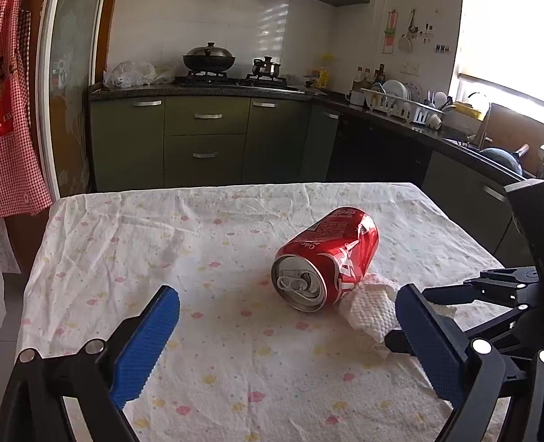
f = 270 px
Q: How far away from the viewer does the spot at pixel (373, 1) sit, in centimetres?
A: The z-distance from the camera to the spot at pixel (373, 1) is 141.6 centimetres.
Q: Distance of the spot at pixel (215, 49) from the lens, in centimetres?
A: Looking through the camera, the spot at pixel (215, 49) is about 135.0 centimetres away.
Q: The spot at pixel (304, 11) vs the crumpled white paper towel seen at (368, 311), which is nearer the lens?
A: Depth-wise, of the spot at pixel (304, 11) and the crumpled white paper towel seen at (368, 311), the nearer is the crumpled white paper towel seen at (368, 311).
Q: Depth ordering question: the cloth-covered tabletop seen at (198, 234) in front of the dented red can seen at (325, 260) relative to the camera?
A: No
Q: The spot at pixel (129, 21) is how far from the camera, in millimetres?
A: The distance from the camera to the spot at pixel (129, 21) is 1241 millimetres.
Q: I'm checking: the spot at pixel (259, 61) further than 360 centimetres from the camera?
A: No
